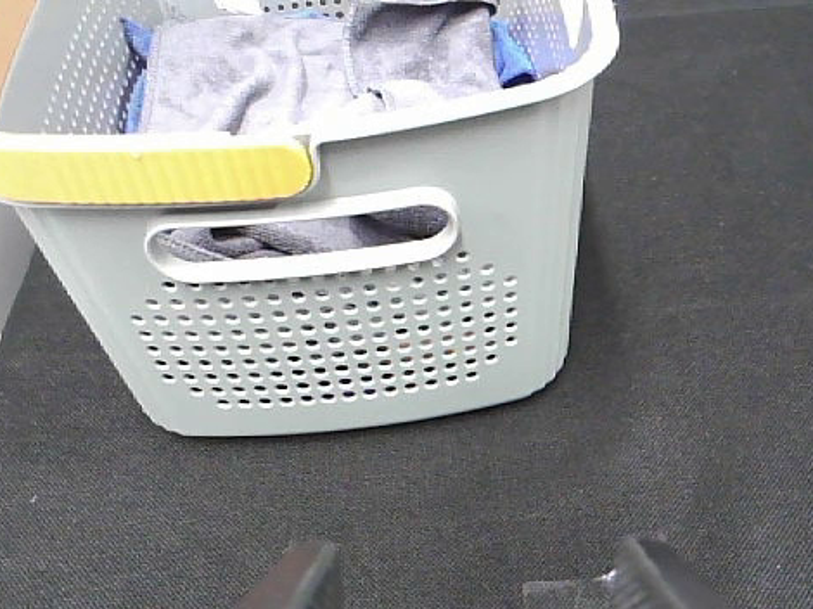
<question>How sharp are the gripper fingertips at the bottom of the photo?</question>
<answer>They look blurry and out of focus.</answer>
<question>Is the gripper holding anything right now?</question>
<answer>No, nothing can be seen between the gripper's fingers.</answer>
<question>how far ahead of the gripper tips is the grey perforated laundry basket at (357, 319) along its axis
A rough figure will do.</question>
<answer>26 cm from the fingertips.</answer>
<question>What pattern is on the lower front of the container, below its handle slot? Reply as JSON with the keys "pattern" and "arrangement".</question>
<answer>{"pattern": "small round holes", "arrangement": "rows"}</answer>
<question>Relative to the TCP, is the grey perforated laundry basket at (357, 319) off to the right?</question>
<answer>No.</answer>
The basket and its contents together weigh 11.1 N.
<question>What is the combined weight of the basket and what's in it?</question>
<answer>11.1 N</answer>
